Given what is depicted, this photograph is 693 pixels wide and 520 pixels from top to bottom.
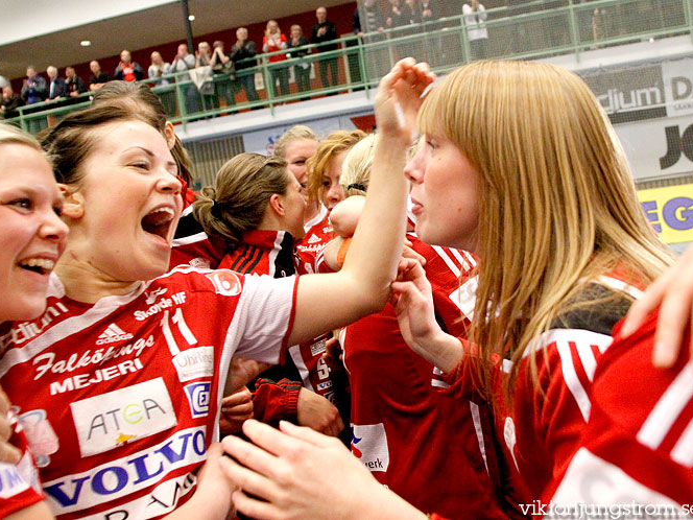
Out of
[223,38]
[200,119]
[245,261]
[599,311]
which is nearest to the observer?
[599,311]

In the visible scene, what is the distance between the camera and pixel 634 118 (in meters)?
9.25

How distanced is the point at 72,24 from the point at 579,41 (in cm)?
1350

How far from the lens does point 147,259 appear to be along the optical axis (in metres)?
1.44

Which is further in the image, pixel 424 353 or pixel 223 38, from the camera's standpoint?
pixel 223 38

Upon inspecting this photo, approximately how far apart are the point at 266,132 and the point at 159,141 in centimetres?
1146

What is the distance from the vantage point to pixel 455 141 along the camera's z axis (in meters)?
1.33

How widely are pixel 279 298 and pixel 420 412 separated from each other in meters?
0.61

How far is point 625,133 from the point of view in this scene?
933 cm

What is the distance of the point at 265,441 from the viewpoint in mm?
984

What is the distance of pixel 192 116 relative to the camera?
1260cm

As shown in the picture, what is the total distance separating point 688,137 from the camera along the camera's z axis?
9.21m

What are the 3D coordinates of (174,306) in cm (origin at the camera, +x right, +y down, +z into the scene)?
(-41, 11, 148)

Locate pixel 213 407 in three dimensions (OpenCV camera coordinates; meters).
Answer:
(-0.31, 0.34, 1.44)

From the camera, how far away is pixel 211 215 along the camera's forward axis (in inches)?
109

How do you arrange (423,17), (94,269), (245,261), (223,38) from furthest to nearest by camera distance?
1. (223,38)
2. (423,17)
3. (245,261)
4. (94,269)

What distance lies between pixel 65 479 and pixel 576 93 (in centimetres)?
127

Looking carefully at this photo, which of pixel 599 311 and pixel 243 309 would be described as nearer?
pixel 599 311

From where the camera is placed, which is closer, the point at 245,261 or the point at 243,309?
the point at 243,309

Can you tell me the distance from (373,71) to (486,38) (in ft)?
7.48

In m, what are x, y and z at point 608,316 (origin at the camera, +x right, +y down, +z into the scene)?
(0.40, 0.09, 0.96)

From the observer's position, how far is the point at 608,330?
949 millimetres

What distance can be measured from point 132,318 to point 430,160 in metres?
0.76
